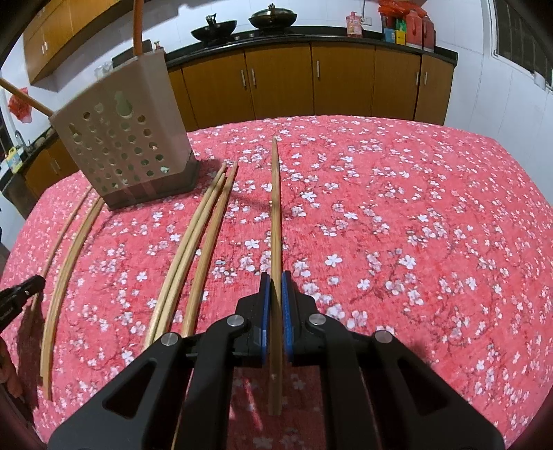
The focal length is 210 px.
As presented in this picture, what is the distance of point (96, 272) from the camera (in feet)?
0.487

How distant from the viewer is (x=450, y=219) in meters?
0.148

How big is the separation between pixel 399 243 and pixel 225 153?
21.3cm

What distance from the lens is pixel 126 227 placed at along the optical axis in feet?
0.601

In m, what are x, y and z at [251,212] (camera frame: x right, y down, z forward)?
(-0.020, -0.011, 0.177)

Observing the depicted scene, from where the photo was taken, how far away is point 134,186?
19.0 centimetres

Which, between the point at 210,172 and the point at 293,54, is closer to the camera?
the point at 210,172

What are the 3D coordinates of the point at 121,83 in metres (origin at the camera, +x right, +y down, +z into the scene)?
(-0.122, -0.111, 0.106)

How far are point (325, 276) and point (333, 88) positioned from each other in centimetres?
135.1

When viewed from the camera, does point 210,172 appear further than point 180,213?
Yes

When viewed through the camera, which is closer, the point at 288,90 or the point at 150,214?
the point at 150,214

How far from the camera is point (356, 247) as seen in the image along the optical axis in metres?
0.143

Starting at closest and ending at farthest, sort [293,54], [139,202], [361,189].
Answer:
[361,189] → [139,202] → [293,54]

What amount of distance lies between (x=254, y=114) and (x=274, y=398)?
1.385 meters

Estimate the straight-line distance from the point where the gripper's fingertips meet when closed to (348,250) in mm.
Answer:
54

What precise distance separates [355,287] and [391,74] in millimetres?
1522

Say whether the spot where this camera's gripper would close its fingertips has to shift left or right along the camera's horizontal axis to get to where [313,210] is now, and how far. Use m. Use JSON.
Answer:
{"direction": "right", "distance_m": 0.029}

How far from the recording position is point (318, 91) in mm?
1118

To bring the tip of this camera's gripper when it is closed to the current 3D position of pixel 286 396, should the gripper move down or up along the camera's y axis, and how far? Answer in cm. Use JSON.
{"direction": "down", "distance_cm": 5.5}

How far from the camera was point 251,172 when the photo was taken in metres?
0.214

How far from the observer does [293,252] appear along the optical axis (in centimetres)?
14.7

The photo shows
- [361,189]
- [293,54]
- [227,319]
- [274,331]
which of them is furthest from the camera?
[293,54]

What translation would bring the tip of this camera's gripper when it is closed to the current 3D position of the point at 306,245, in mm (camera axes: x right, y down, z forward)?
(20, -22, 20)

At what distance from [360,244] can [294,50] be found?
1.263 metres

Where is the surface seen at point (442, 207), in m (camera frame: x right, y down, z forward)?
(0.160, -0.016, 0.158)

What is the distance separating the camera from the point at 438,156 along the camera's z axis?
0.708 feet

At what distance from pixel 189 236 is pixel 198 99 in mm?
1275
